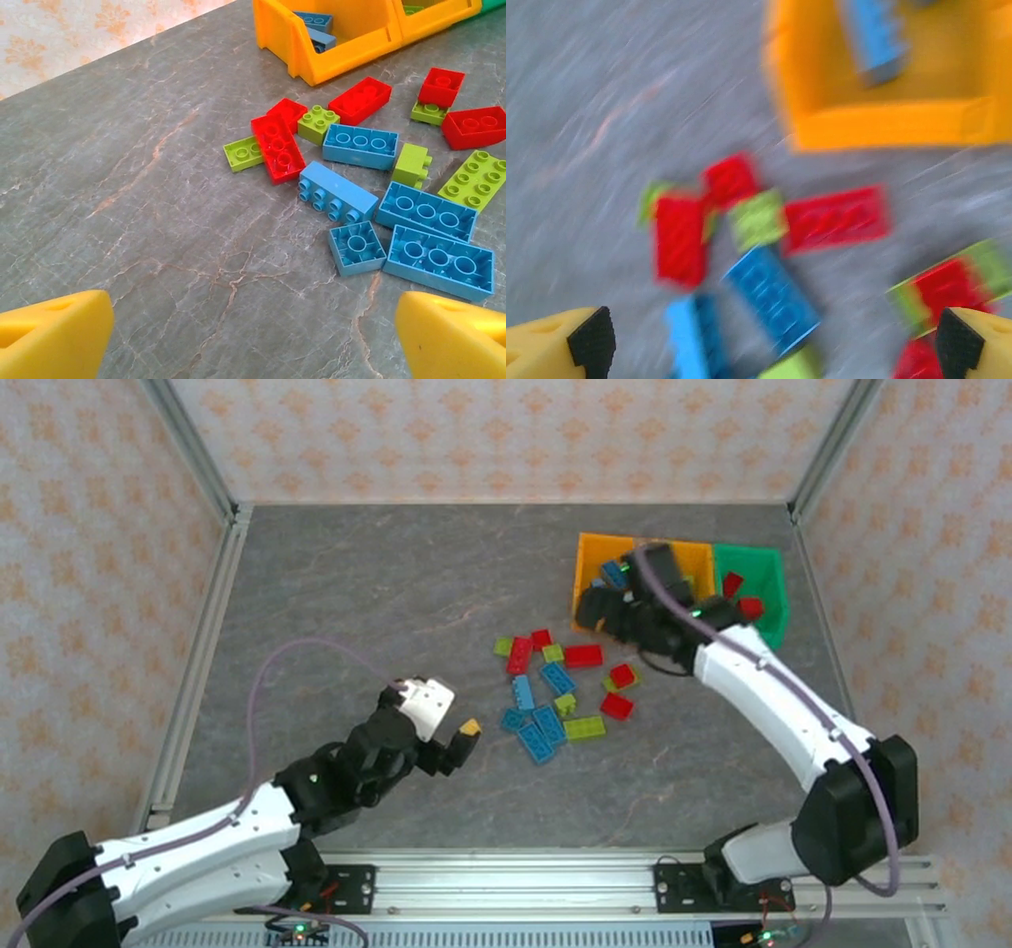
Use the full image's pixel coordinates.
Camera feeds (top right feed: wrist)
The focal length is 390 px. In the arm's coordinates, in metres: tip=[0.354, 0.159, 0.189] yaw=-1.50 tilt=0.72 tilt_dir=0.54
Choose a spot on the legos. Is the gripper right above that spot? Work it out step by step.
Legos: pixel (774, 292)
Going straight down, the gripper lands at: (873, 276)
Error right in the image ≈ -0.060 m
Error up in the image ≈ -0.009 m
Image right, in the arm's axes = (cos(yaw), sin(yaw)) = (cos(-1.50), sin(-1.50)) = (0.071, -0.997)
Image up, in the arm's axes = (-sin(yaw), cos(yaw)) = (0.997, 0.071)
Move = error right × image right + error up × image up = -0.060 × (0.071, -0.997) + (-0.009) × (0.997, 0.071) = (-0.013, 0.059) m
New position = tip + move = (0.354, 0.159) + (-0.013, 0.059) = (0.341, 0.218) m
Distance to move = √((-0.013)² + 0.059²) = 0.060 m
Lined up (within 0.02 m)? 0.060 ≥ 0.02, so no
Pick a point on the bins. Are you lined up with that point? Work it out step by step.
Bins: pixel (889, 122)
Going straight down, the gripper lands at: (873, 276)
Error right in the image ≈ 0.019 m
Error up in the image ≈ 0.090 m
Image right, in the arm's axes = (cos(yaw), sin(yaw)) = (cos(-1.50), sin(-1.50)) = (0.071, -0.997)
Image up, in the arm's axes = (-sin(yaw), cos(yaw)) = (0.997, 0.071)
Move = error right × image right + error up × image up = 0.019 × (0.071, -0.997) + 0.090 × (0.997, 0.071) = (0.091, -0.013) m
New position = tip + move = (0.354, 0.159) + (0.091, -0.013) = (0.445, 0.146) m
Distance to move = √(0.091² + (-0.013)²) = 0.092 m
Lined up (within 0.02 m)? 0.092 ≥ 0.02, so no
